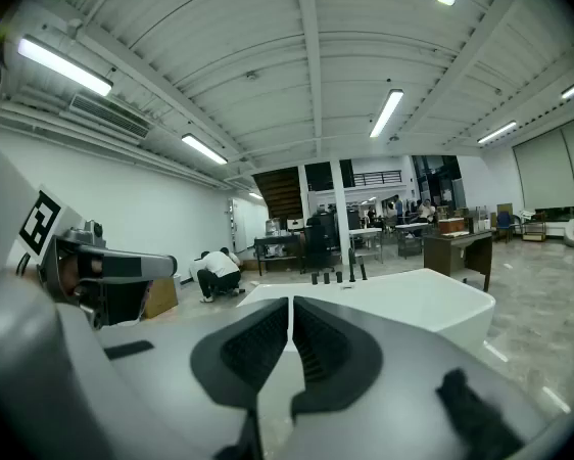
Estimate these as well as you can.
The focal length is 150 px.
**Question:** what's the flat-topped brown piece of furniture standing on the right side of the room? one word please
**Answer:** desk

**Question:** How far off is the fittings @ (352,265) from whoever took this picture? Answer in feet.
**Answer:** About 3.8 ft.

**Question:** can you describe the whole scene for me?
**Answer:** it's a wide fisheye view of a big, bright indoor workspace with white walls, a white beamed ceiling and long strip lights. a dark two-fingered gripper is in the foreground in front of a white surface, with some robot-like hardware and a black and white square marker on the left. further back someone in a white top is crouching on the floor, and there are desks and more people in the background.

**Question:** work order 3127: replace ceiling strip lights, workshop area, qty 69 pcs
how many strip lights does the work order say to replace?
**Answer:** 69 pcs

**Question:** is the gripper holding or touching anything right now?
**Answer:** no, its two dark fingers don't appear to be holding anything.

